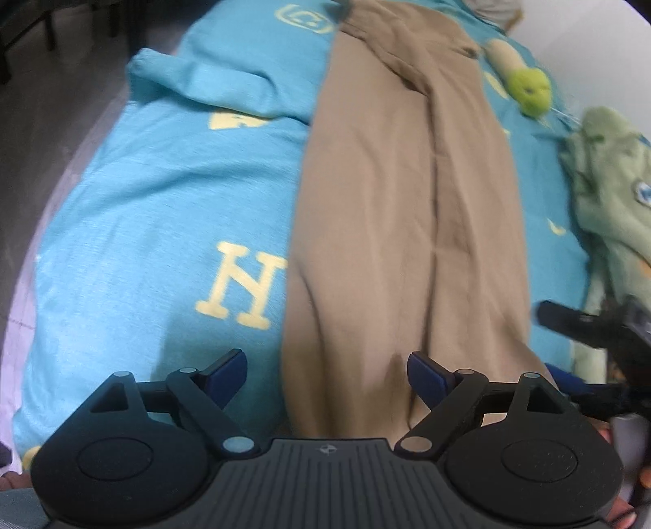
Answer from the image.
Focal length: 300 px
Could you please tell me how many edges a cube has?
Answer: A cube has twelve edges.
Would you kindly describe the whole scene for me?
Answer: A brown garment that looks like a pair of trousers is laid out on blue fabric with pale yellow letters and designs. Black gripper parts fill the bottom of the view, and a pale green fabric item lies at the right. A dark floor is visible at the upper left.
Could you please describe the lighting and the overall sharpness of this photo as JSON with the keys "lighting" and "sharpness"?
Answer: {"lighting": "soft and fairly even, with the floor at the upper left darker", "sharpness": "slightly soft but clear enough to make out the main items"}
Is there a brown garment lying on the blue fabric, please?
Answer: Yes, there is.
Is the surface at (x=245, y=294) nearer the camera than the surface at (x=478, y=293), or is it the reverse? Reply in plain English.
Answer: Of the two, the surface at (x=245, y=294) and the surface at (x=478, y=293), the one nearest the camera is the surface at (x=245, y=294).
